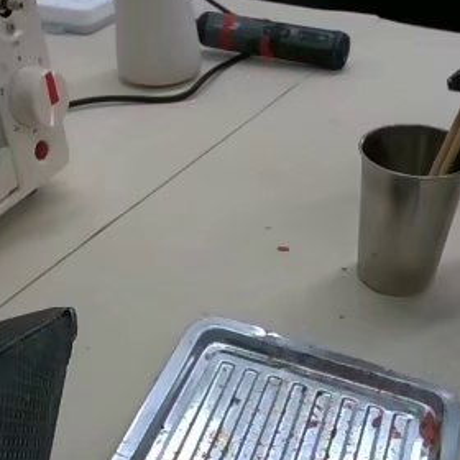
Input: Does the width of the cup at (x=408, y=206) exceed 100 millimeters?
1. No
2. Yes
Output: 1.
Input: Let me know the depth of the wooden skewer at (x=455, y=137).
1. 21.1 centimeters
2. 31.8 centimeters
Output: 2.
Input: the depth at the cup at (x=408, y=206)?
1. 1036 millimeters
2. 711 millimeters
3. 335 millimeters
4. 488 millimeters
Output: 3.
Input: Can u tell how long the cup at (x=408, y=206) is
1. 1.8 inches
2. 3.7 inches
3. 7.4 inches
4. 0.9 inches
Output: 2.
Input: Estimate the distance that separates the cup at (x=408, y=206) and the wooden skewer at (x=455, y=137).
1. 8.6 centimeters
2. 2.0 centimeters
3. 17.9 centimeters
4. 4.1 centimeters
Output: 4.
